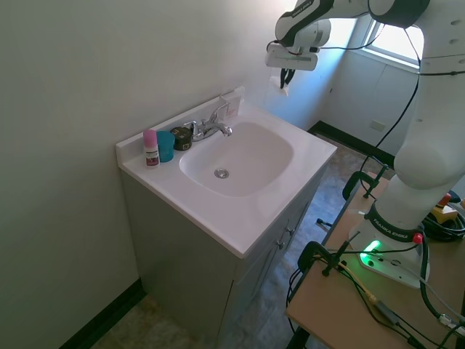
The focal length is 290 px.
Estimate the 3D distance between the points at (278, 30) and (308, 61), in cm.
24.4
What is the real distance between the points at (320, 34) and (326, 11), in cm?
16.5
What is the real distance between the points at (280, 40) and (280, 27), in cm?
3.7
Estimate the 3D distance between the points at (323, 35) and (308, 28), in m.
0.060
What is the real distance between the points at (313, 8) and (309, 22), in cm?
3.6
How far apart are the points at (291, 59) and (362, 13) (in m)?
0.376
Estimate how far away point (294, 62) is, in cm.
108.9
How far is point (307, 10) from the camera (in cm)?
78.4
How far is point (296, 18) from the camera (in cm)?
82.6
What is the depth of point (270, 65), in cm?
109.2
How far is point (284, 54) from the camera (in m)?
1.062
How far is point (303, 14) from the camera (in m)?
0.801
